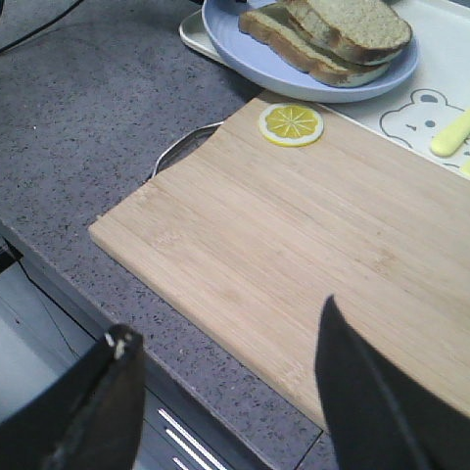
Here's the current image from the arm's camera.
**Give the horizontal offset in the image from the fingertips to the bread near (362, 31). [centimeters] Answer in JSON. Use signs: + is right.**
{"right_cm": 12.9}

**The yellow lemon near (289, 124) right of the gripper? Answer in JSON.**
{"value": true}

**How far should the end effector advance along its axis to be level with the blue plate near (277, 78)? [centimeters] Answer in JSON.**
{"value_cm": 35.5}

**In the image, to point at the bread near (362, 31), up or down for the end effector? Answer in JSON.**
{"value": "up"}

**Where does the blue plate near (277, 78) sit laterally compared with the fingertips? [centimeters] Answer in JSON. Positive means right.**
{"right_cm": 4.8}

**Would you need to slide right to line up with the wooden cutting board near (256, 229)? Answer in JSON.**
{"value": true}

